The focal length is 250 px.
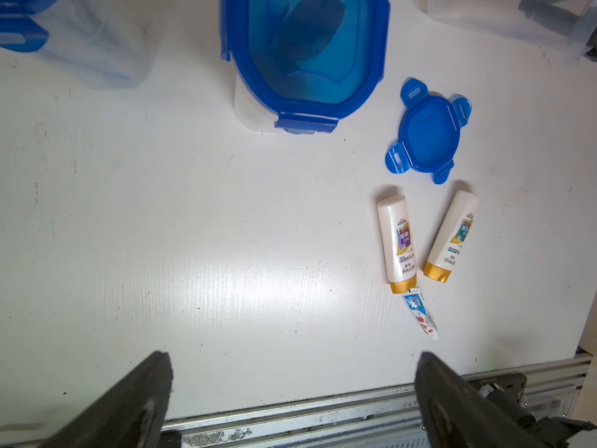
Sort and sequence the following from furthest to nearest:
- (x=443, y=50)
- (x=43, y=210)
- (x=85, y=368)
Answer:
1. (x=443, y=50)
2. (x=85, y=368)
3. (x=43, y=210)

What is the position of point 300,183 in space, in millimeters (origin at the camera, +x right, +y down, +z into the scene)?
(1, -43, 284)

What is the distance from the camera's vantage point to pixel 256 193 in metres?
0.272

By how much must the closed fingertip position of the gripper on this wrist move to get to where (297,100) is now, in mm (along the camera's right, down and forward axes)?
(2, -109, 31)

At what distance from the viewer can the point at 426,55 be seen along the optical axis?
0.297 meters

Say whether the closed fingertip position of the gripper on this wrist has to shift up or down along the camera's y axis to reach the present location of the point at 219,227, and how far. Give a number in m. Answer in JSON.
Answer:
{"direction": "up", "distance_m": 0.046}

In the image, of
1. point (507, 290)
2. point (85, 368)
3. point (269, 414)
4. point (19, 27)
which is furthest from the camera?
point (507, 290)

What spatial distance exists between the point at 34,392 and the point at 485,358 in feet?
2.065

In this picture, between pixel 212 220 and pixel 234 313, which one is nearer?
pixel 212 220

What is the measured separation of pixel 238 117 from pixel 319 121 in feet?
0.468

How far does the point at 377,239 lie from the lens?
0.331 meters

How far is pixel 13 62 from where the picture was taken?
19.5 cm

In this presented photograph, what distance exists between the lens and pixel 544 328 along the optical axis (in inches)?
18.64

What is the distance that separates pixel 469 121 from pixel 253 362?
0.404 m

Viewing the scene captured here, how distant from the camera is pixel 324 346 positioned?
339 mm

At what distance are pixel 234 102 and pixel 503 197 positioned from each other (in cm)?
40.0

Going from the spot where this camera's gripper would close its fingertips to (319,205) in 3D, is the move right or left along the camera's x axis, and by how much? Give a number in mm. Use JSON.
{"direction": "right", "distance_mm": 26}

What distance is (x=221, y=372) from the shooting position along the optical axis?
0.992ft

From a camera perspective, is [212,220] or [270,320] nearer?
[212,220]

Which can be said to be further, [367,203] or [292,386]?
[292,386]

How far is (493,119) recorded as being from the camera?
0.344 meters

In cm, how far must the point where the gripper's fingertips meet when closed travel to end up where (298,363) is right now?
26.7

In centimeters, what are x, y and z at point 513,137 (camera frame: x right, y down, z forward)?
(30.4, -11.5, 36.1)

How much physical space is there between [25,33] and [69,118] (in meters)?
0.146

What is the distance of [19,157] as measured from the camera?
20.7 centimetres

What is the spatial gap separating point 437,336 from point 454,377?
1.173 ft

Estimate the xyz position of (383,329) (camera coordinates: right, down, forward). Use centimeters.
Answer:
(12.1, 14.3, 36.3)
